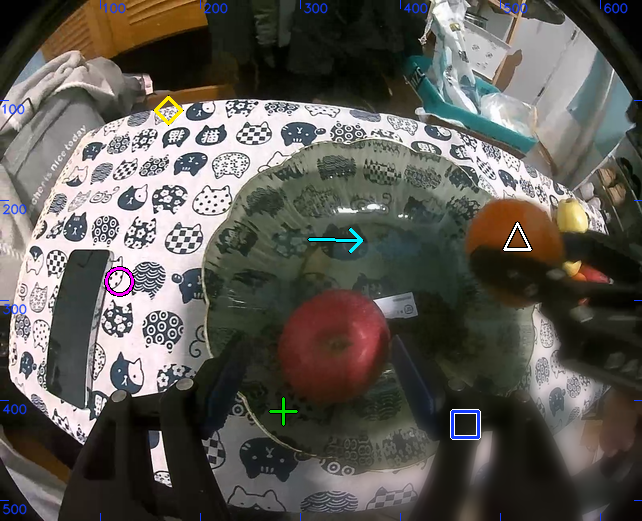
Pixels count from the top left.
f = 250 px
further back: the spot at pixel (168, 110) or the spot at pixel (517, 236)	spot at pixel (168, 110)
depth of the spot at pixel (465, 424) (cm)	5
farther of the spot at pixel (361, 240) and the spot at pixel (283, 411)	spot at pixel (361, 240)
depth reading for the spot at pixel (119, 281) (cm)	18
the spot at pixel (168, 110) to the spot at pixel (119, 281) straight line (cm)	23
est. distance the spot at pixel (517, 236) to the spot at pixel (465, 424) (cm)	8
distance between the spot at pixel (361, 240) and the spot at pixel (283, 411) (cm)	15
